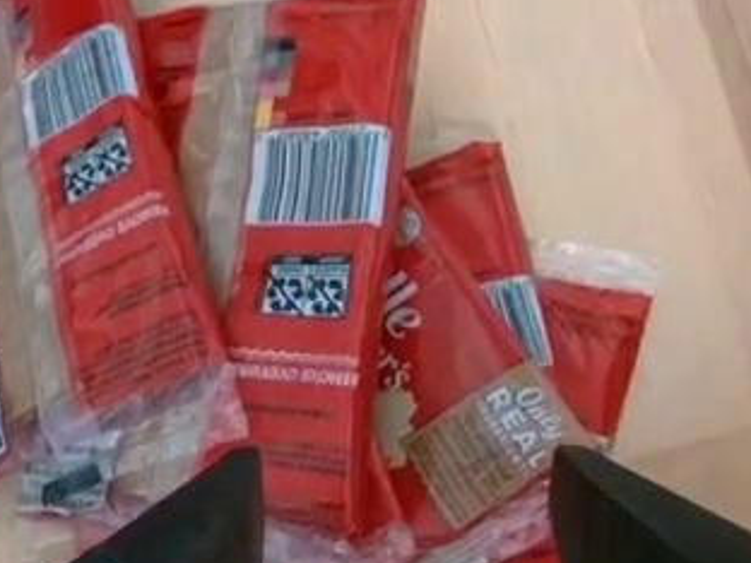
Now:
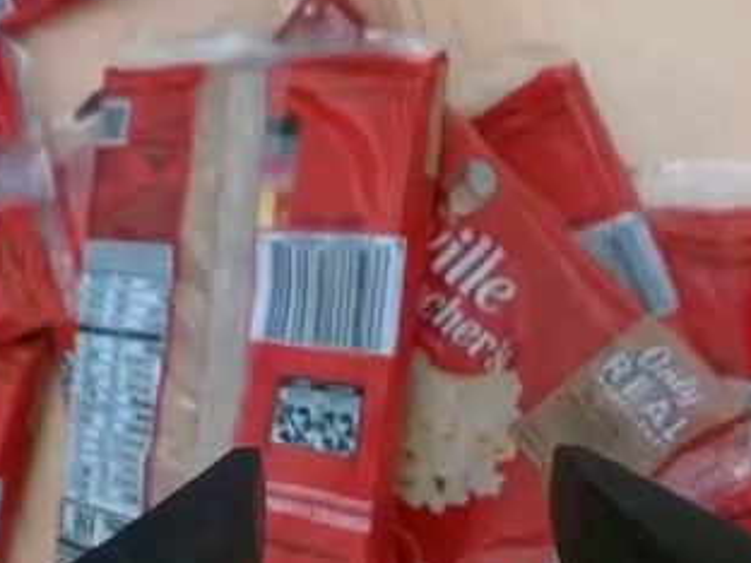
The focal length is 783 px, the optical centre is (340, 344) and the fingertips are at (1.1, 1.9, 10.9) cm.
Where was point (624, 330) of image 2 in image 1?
[508, 368]
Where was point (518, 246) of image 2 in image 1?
[429, 284]
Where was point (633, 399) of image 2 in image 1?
[508, 428]
